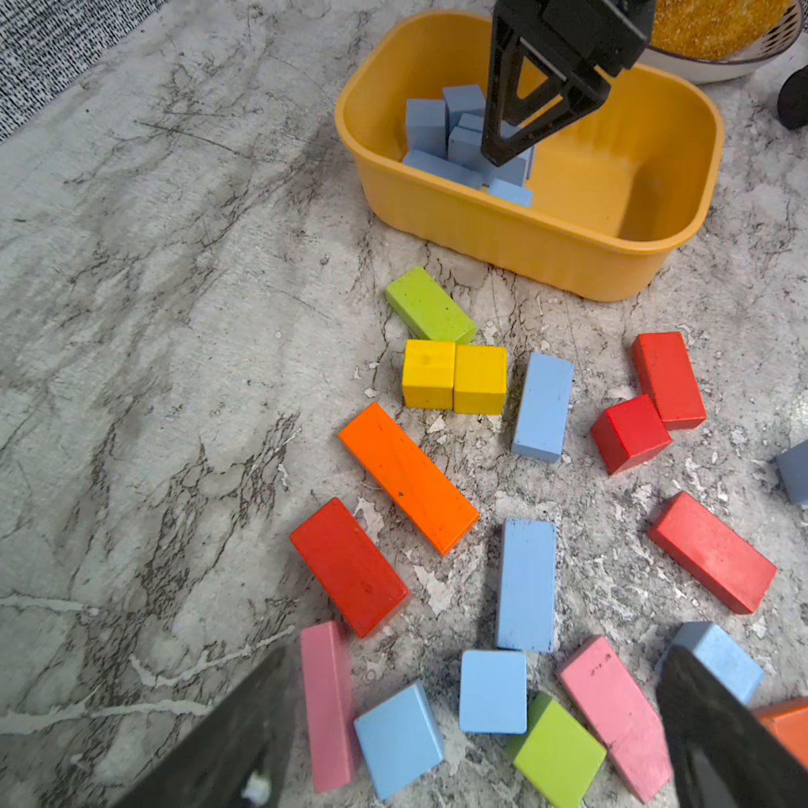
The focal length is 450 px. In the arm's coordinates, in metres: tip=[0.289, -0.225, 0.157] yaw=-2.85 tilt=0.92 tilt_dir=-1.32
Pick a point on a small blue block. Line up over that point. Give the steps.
Small blue block: at (400, 742)
Going straight down, the gripper lands at: (455, 652)
Offset right in the image ≈ -0.023 m
Offset up in the image ≈ -0.031 m
Image right, in the arm's axes = (cos(yaw), sin(yaw)) = (cos(-2.85), sin(-2.85)) = (-0.958, -0.287)
Image up, in the arm's axes = (-sin(yaw), cos(yaw)) = (0.287, -0.958)
Move = offset right × image right + offset up × image up = -0.023 × (-0.958, -0.287) + (-0.031) × (0.287, -0.958) = (0.013, 0.036) m
New position = tip + move = (0.289, -0.225) + (0.013, 0.036) = (0.302, -0.189) m
Distance to move = √(0.013² + 0.036²) = 0.038 m
Lined up before the move (within 0.02 m)? 0.038 ≥ 0.02, so no
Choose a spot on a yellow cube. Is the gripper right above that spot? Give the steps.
Yellow cube: at (481, 360)
Going straight down, the gripper lands at: (455, 652)
Offset right in the image ≈ 0.012 m
Offset up in the image ≈ 0.140 m
Image right, in the arm's axes = (cos(yaw), sin(yaw)) = (cos(-2.85), sin(-2.85)) = (-0.958, -0.287)
Image up, in the arm's axes = (-sin(yaw), cos(yaw)) = (0.287, -0.958)
Move = offset right × image right + offset up × image up = 0.012 × (-0.958, -0.287) + 0.140 × (0.287, -0.958) = (0.029, -0.138) m
New position = tip + move = (0.289, -0.225) + (0.029, -0.138) = (0.318, -0.363) m
Distance to move = √(0.029² + (-0.138)²) = 0.141 m
Lined up (within 0.02 m)? 0.141 ≥ 0.02, so no
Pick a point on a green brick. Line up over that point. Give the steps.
Green brick: at (419, 298)
Going straight down, the gripper lands at: (455, 652)
Offset right in the image ≈ -0.027 m
Offset up in the image ≈ 0.190 m
Image right, in the arm's axes = (cos(yaw), sin(yaw)) = (cos(-2.85), sin(-2.85)) = (-0.958, -0.287)
Image up, in the arm's axes = (-sin(yaw), cos(yaw)) = (0.287, -0.958)
Move = offset right × image right + offset up × image up = -0.027 × (-0.958, -0.287) + 0.190 × (0.287, -0.958) = (0.080, -0.174) m
New position = tip + move = (0.289, -0.225) + (0.080, -0.174) = (0.369, -0.399) m
Distance to move = √(0.080² + (-0.174)²) = 0.192 m
Lined up before the move (within 0.02 m)? 0.192 ≥ 0.02, so no
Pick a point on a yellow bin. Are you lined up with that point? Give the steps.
Yellow bin: at (625, 172)
Going straight down, the gripper lands at: (455, 652)
Offset right in the image ≈ 0.130 m
Offset up in the image ≈ 0.320 m
Image right, in the arm's axes = (cos(yaw), sin(yaw)) = (cos(-2.85), sin(-2.85)) = (-0.958, -0.287)
Image up, in the arm's axes = (-sin(yaw), cos(yaw)) = (0.287, -0.958)
Move = offset right × image right + offset up × image up = 0.130 × (-0.958, -0.287) + 0.320 × (0.287, -0.958) = (-0.033, -0.344) m
New position = tip + move = (0.289, -0.225) + (-0.033, -0.344) = (0.256, -0.569) m
Distance to move = √((-0.033)² + (-0.344)²) = 0.346 m
Lined up (within 0.02 m)? 0.346 ≥ 0.02, so no
